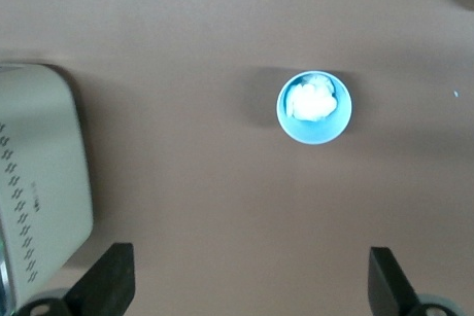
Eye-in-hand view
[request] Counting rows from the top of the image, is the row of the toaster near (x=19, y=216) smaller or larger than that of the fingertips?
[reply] Smaller.
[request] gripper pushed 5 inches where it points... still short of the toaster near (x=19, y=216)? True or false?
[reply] True.
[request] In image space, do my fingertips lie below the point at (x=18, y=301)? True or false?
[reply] False.
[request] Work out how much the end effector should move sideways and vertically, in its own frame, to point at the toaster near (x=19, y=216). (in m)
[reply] Left: 0.240 meters; down: 0.053 meters.
